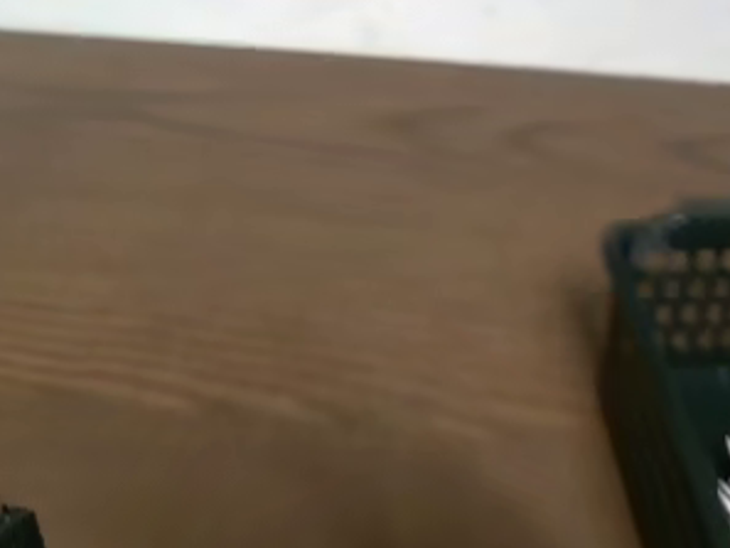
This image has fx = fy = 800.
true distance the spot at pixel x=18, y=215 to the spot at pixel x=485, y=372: 286 mm
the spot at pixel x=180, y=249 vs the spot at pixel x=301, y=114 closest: the spot at pixel x=180, y=249
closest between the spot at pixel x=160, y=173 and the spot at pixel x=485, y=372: the spot at pixel x=485, y=372
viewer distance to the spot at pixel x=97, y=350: 396 mm
